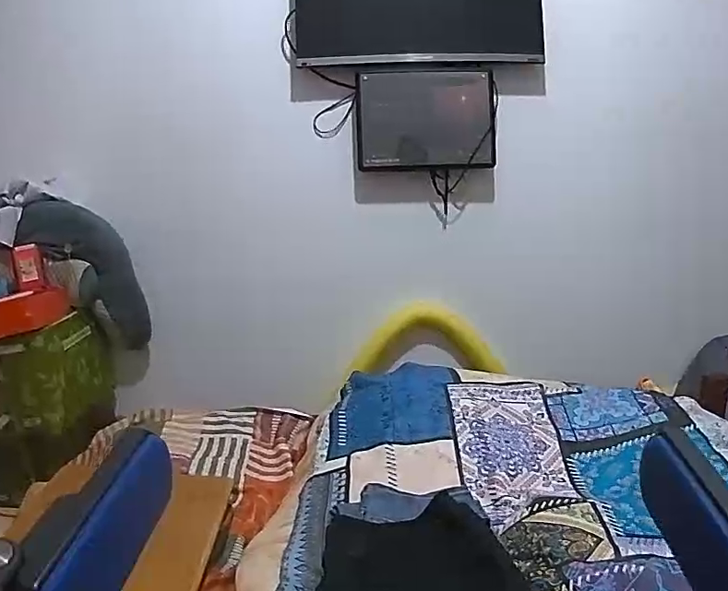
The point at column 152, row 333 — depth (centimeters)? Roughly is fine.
176 centimeters.
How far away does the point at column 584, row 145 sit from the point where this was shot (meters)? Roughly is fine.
1.61 meters.
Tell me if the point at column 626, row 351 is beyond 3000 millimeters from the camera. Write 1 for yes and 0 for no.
0
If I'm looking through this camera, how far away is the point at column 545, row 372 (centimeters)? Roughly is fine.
178 centimeters.
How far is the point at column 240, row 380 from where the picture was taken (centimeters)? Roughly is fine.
179 centimeters.
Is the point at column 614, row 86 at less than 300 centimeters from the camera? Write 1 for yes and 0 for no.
1
